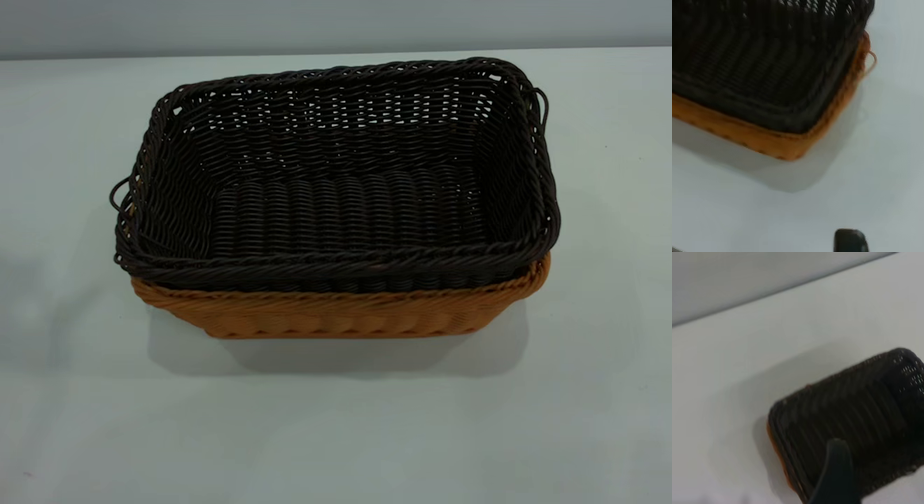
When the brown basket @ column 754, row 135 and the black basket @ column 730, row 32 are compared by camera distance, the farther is the black basket.
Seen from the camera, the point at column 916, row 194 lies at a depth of 541 millimetres.
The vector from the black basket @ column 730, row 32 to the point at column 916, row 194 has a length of 325 millimetres.
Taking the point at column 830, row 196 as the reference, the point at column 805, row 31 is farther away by 81 millimetres.
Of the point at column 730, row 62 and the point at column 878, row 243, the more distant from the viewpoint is the point at column 730, row 62.
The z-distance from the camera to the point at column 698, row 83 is 491 millimetres.
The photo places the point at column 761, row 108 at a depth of 476 millimetres.
